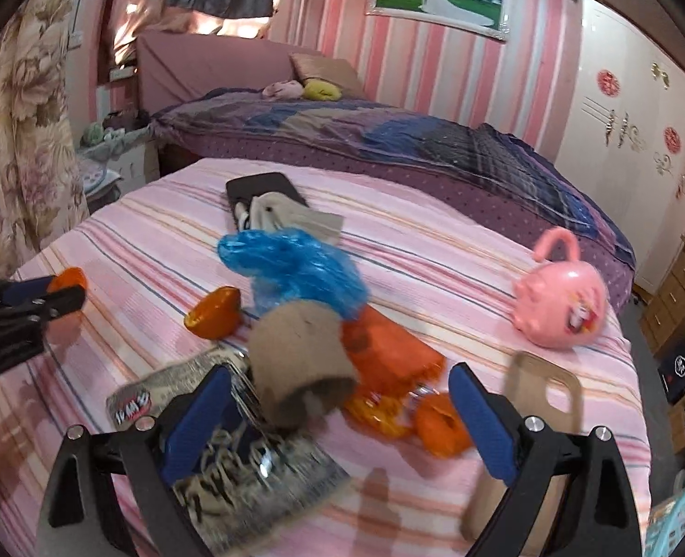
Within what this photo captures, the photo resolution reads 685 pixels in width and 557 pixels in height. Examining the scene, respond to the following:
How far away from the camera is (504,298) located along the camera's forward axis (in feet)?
0.772

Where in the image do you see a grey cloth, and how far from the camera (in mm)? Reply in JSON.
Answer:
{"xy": [292, 217], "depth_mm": 224}

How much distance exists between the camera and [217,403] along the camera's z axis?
0.091 meters

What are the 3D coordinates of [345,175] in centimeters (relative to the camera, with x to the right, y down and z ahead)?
(0.4, -13.6, 35.8)

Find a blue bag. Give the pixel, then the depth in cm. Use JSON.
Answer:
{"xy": [292, 268], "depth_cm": 16.3}

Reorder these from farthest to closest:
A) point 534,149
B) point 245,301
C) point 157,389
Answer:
point 534,149, point 245,301, point 157,389

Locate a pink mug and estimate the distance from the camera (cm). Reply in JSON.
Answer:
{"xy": [562, 304], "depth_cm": 16.7}

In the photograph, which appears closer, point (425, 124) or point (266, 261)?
point (266, 261)

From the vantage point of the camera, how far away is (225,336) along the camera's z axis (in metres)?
0.171

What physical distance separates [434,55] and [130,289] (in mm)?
2792

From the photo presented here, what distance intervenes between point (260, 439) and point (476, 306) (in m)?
0.196

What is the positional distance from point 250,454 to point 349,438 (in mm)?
53

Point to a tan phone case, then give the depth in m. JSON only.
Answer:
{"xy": [544, 396], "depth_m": 0.156}

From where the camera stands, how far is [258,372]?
128 mm

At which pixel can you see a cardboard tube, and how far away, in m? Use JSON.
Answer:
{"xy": [301, 359], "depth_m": 0.118}

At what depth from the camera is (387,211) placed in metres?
0.311

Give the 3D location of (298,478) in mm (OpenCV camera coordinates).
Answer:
(-20, 92, 105)

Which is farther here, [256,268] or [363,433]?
[256,268]

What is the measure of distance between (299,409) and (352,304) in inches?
2.80

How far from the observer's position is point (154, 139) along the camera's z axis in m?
1.000

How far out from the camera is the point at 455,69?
1848 millimetres

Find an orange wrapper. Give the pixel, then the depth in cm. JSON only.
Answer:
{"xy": [393, 359], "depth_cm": 15.3}

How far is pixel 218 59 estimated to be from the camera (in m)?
1.239
